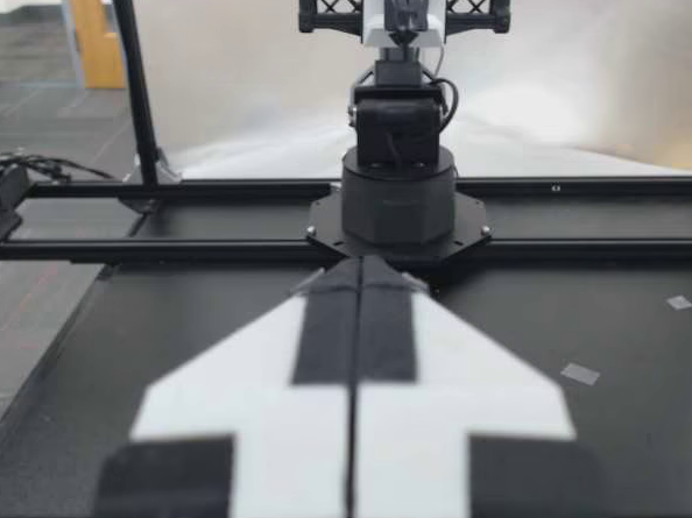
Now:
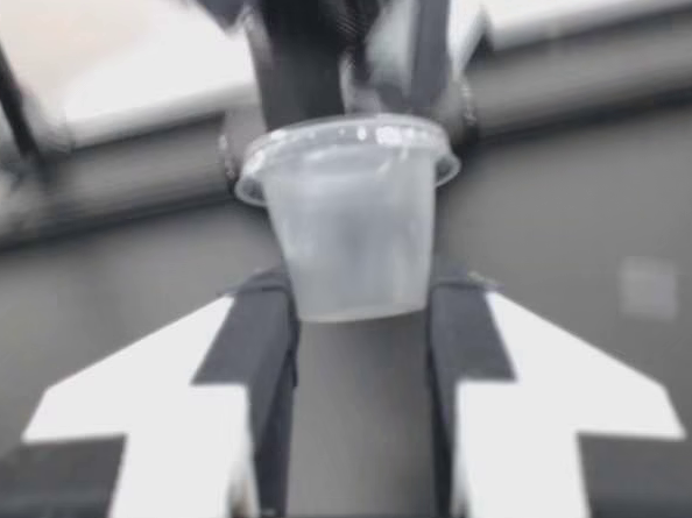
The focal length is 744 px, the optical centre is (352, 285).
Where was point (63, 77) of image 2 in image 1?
[185, 145]
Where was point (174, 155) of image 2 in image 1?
[265, 223]
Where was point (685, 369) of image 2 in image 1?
[587, 432]
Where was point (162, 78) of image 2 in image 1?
[256, 157]
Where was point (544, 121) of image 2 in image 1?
[535, 252]
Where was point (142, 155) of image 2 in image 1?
[241, 218]
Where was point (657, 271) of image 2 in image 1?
[585, 371]
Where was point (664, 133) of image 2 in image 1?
[614, 278]
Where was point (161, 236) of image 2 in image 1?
[257, 285]
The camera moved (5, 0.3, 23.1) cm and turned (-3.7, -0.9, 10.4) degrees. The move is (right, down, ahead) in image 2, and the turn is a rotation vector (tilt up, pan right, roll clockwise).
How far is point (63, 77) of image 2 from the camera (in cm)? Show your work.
Match in image 1: (185, 145)
Lens distortion: small
Without the rotation = (185, 145) rotated by (3.7, 0.9, -10.4) degrees = (168, 127)
Shift in x = 168 − 63 = 105 px
Pixels from centre = 168 − 352 = -184 px
Depth = (focal length × move right − pixels from centre × move ahead) ÷ shift = (744 × 5 − (-184) × 23.1) ÷ 105 = (3720 − (-4250.4)) ÷ 105 = 7970.4 ÷ 105 = 75.9 cm
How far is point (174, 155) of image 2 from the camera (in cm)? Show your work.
Match in image 1: (265, 223)
Lens distortion: small
Without the rotation = (265, 223) rotated by (3.7, 0.9, -10.4) degrees = (262, 191)
Shift in x = 262 − 174 = 88 px
Pixels from centre = 262 − 352 = -90 px
Depth = (focal length × move right − pixels from centre × move ahead) ÷ shift = (744 × 5 − (-90) × 23.1) ÷ 88 = (3720 − (-2079)) ÷ 88 = 5799 ÷ 88 = 65.9 cm
